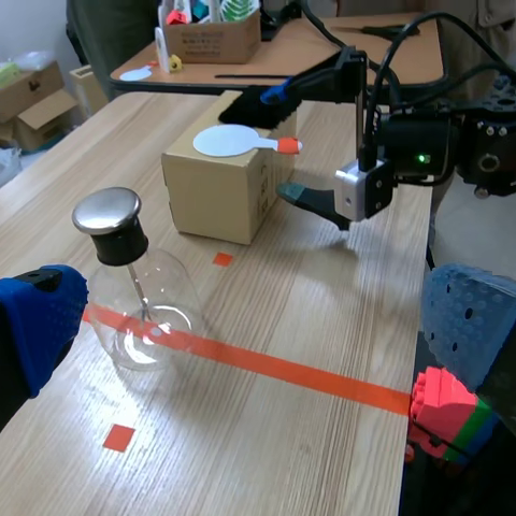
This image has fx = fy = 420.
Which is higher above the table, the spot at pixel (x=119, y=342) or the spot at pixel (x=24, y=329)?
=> The spot at pixel (x=24, y=329) is higher.
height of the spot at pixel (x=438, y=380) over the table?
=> Its height is 3.2 centimeters.
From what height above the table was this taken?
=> The camera is at 32.3 centimeters.
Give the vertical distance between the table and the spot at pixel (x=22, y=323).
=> Its height is 25.8 centimeters.
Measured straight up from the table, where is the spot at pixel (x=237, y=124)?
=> Its height is 10.5 centimeters.
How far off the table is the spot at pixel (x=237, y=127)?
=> Its height is 10.5 centimeters.
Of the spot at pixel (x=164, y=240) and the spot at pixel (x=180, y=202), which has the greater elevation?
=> The spot at pixel (x=180, y=202) is higher.
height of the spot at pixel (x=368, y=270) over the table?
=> Its height is 0.0 centimeters.
